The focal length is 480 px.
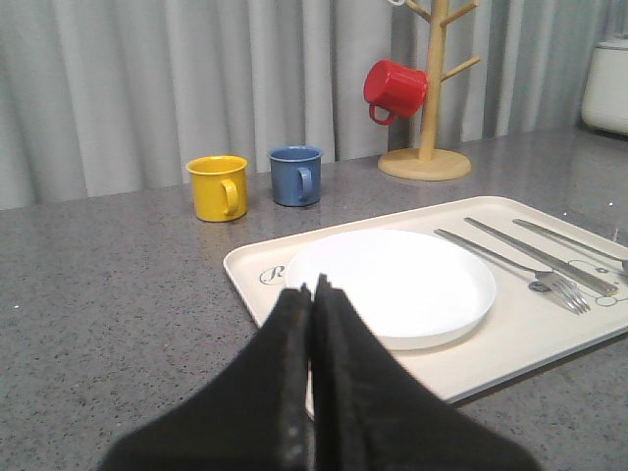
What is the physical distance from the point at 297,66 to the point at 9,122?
42.8 centimetres

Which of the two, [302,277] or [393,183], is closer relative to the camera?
[302,277]

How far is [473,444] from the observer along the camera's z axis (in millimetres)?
60

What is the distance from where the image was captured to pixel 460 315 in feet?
1.323

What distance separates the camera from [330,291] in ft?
0.383

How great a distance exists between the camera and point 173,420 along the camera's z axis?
0.209 ft

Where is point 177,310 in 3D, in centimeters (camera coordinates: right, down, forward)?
(-12.3, 8.7, 43.2)

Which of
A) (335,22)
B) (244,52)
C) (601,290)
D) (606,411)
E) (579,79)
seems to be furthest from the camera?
(579,79)

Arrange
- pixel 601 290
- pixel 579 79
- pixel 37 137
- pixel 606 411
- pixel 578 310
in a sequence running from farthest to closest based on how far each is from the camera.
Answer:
pixel 579 79, pixel 37 137, pixel 601 290, pixel 578 310, pixel 606 411

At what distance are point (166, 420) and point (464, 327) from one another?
340 mm

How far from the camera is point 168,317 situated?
0.422m

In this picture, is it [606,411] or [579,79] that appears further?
[579,79]

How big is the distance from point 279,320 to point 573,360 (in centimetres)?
33.3

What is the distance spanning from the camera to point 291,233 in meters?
0.582

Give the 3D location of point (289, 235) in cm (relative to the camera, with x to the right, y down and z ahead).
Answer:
(-3.0, 2.6, 57.7)

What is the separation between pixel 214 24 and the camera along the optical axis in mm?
722

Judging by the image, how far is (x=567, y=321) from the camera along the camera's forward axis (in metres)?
0.400

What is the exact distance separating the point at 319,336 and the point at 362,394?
1.30 inches

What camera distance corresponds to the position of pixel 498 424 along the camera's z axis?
304 mm

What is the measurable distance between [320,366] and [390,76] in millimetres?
665

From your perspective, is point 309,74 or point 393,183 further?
point 309,74

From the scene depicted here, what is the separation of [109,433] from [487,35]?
88.1 cm

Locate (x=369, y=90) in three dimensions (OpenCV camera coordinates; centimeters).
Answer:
(8.5, -19.2, 75.1)
